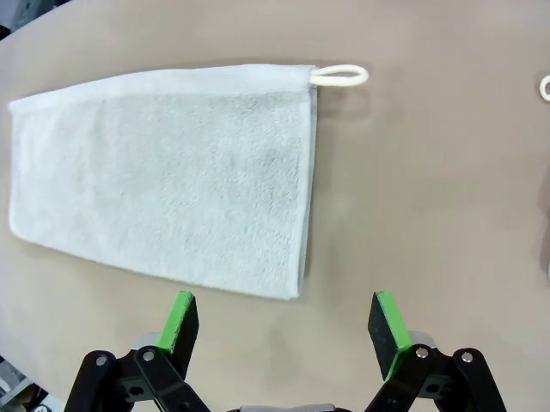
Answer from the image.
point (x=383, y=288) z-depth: 22.1 cm
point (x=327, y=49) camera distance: 19.7 cm
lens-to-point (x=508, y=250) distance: 19.2 cm
